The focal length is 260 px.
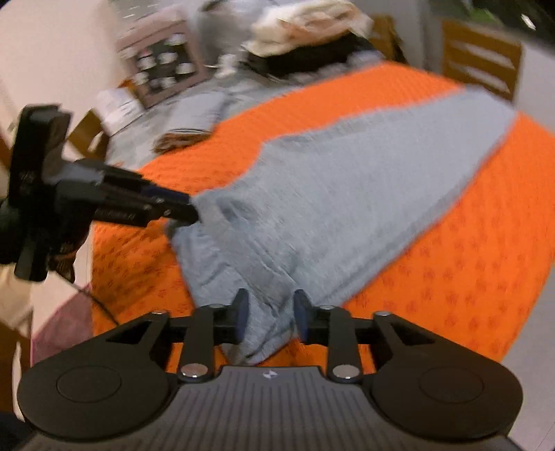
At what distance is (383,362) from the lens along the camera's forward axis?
6.5 centimetres

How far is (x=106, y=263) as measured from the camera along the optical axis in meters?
0.285

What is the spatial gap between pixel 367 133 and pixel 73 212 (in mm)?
325

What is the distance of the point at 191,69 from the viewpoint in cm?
77.6

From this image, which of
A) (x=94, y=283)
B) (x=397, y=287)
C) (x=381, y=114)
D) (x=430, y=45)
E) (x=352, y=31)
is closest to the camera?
(x=397, y=287)

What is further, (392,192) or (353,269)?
(392,192)

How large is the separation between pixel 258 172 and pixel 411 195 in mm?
170

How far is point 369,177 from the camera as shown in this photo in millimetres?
246

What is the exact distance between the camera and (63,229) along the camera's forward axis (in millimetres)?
159

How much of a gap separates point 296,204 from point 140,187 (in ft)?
0.528

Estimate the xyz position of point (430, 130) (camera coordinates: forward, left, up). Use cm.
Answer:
(27.4, -21.0, 13.6)

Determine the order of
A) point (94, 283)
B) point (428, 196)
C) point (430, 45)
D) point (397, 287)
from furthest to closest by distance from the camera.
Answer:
1. point (430, 45)
2. point (94, 283)
3. point (428, 196)
4. point (397, 287)

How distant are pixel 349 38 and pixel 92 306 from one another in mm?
712

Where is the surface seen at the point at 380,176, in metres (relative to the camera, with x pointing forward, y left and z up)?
(0.243, -0.111, 0.059)

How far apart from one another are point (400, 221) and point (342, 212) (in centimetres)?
5.2

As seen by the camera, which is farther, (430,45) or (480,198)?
(430,45)

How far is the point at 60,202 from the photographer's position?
13.8 centimetres

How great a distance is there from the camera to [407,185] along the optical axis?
0.226 m

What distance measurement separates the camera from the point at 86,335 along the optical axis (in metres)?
0.470

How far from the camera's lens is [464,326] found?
13.8 centimetres

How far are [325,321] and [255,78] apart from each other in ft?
2.384

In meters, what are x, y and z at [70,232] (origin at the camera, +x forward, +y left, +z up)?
(0.166, 0.166, 0.001)

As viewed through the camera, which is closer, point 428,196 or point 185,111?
point 428,196
